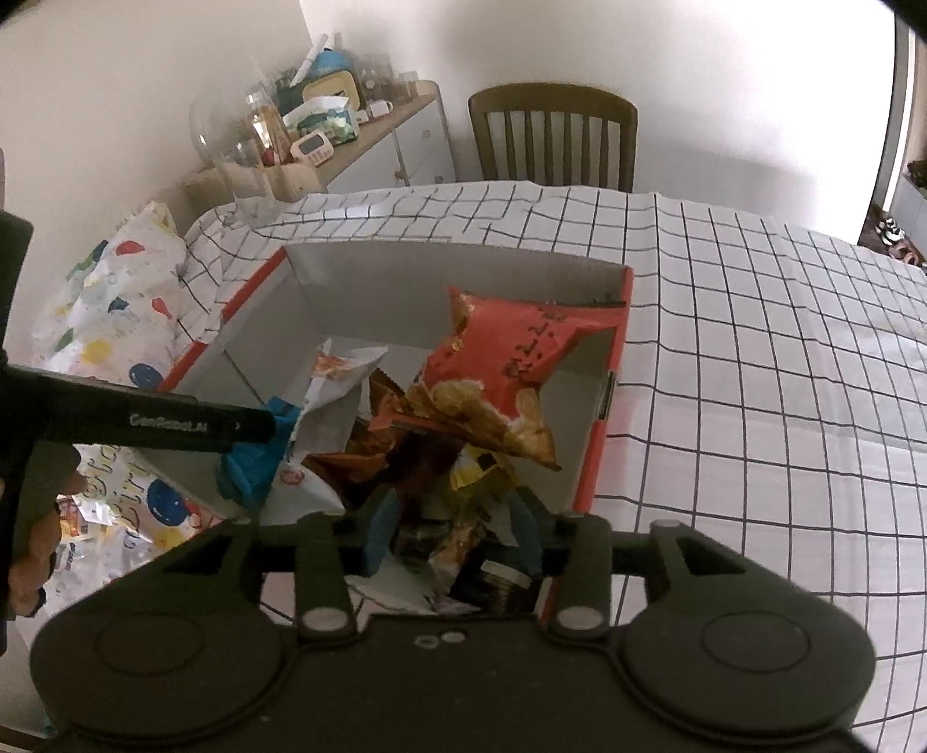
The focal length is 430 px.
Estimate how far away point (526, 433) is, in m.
0.196
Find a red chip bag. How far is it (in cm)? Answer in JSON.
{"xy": [481, 383], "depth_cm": 19.6}
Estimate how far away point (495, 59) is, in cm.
86.0
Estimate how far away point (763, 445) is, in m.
0.253
